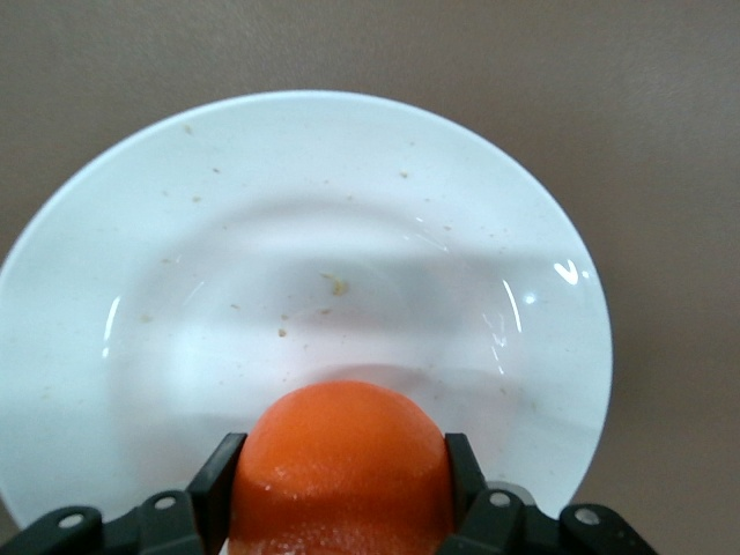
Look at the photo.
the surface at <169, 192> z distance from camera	149 mm
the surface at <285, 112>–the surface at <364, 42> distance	50 mm
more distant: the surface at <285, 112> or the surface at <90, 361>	The surface at <90, 361>
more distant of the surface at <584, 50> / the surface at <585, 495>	The surface at <585, 495>
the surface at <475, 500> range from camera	112 mm
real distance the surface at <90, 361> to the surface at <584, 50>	225 mm
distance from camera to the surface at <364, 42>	166 mm
